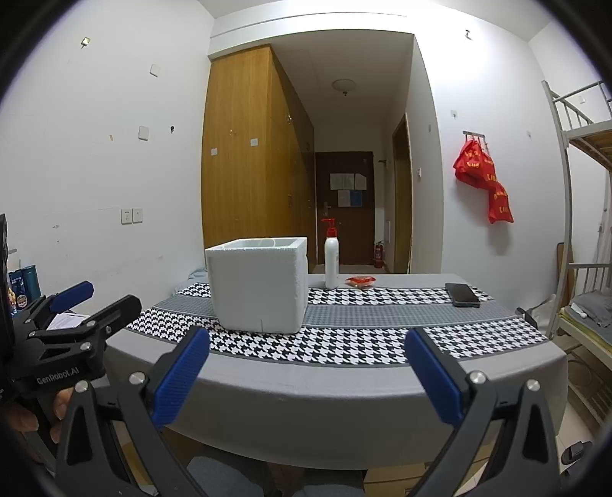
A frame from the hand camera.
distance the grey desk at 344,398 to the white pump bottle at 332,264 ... 17 inches
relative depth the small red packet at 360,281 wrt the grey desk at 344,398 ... 16 inches
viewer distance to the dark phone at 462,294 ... 20 inches
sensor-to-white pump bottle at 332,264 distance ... 26 inches
